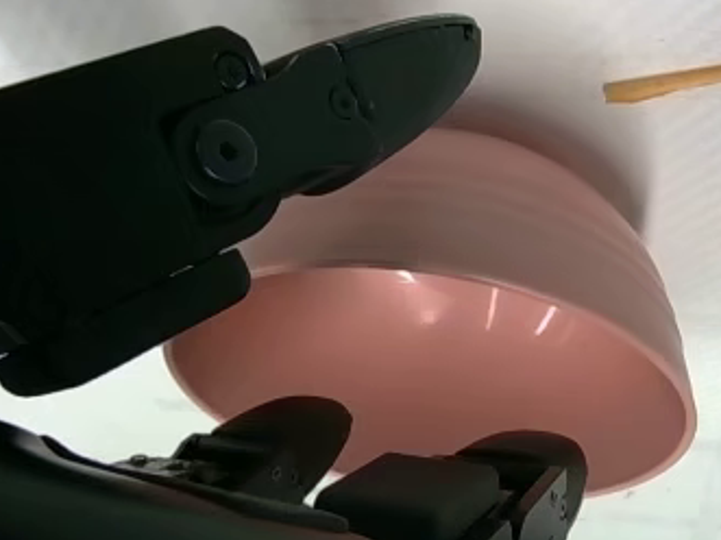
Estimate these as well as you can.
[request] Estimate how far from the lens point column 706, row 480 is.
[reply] Estimated at 13.5 in.
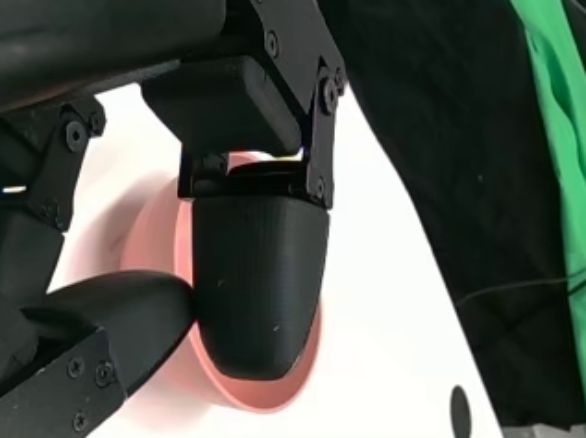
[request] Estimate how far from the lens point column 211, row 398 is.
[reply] Estimated at 12.8 in.
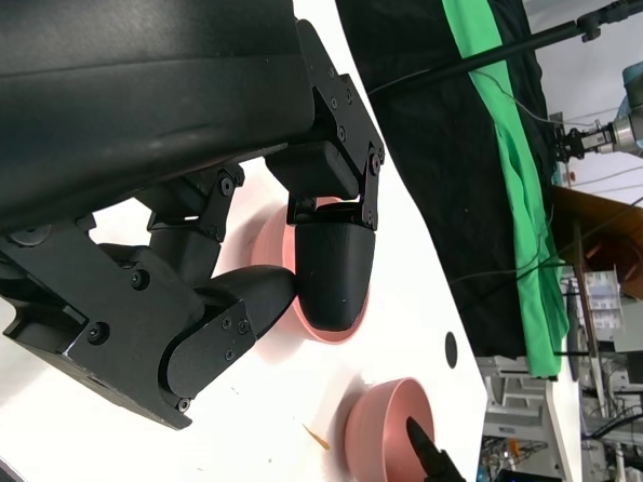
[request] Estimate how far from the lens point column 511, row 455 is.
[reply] Estimated at 95.3 in.
